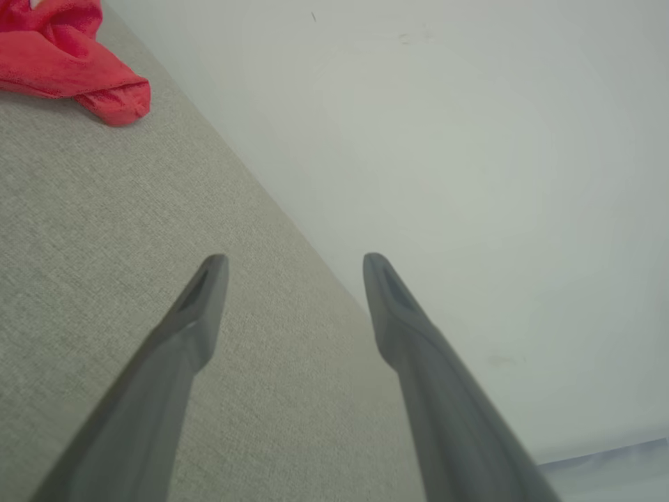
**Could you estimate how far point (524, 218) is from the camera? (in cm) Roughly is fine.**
66

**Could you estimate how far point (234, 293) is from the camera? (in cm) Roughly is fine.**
28

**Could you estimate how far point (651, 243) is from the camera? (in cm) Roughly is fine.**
67

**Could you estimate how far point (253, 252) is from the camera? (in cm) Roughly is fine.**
33

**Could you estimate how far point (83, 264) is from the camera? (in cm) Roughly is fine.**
18

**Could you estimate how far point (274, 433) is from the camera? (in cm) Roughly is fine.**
25

